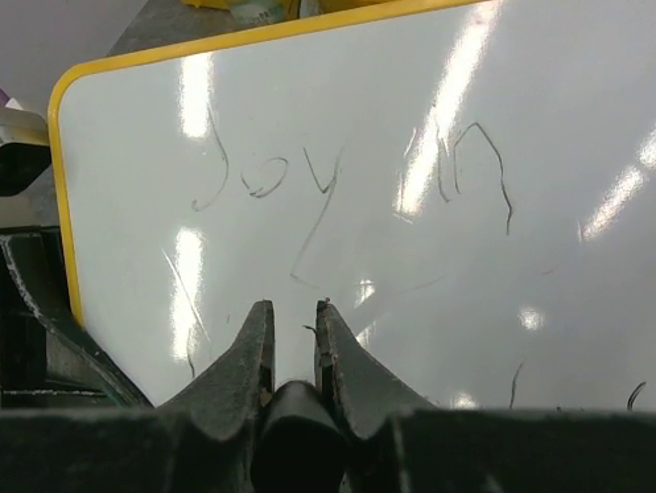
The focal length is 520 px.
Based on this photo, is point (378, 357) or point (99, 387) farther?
point (99, 387)

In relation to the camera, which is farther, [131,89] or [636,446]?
[131,89]

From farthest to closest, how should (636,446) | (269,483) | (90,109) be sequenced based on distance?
(90,109) > (269,483) > (636,446)

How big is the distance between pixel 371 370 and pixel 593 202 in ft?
0.41

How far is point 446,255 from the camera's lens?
200mm

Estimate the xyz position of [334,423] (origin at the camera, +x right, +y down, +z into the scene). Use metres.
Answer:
(0.001, 0.029, 0.083)

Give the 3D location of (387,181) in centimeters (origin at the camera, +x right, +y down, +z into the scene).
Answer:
(2.3, -2.5, 20.3)

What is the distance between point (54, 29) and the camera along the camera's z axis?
63.9 centimetres

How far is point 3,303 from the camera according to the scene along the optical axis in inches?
9.35

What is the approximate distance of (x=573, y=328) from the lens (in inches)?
7.47

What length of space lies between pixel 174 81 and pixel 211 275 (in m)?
0.09

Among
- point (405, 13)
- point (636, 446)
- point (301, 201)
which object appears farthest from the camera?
point (301, 201)

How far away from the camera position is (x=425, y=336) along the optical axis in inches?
8.10

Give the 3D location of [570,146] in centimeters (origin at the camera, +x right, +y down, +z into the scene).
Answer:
(8.5, -3.5, 18.3)

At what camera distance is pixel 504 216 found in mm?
192

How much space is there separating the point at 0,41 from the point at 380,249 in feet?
2.03

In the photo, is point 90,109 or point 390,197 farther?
point 90,109

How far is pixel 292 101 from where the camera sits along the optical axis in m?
0.21

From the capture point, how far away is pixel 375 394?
0.09 meters

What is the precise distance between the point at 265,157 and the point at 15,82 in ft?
1.86

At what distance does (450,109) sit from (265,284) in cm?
10.3

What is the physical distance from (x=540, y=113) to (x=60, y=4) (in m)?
0.67

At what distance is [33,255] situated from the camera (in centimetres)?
24.5
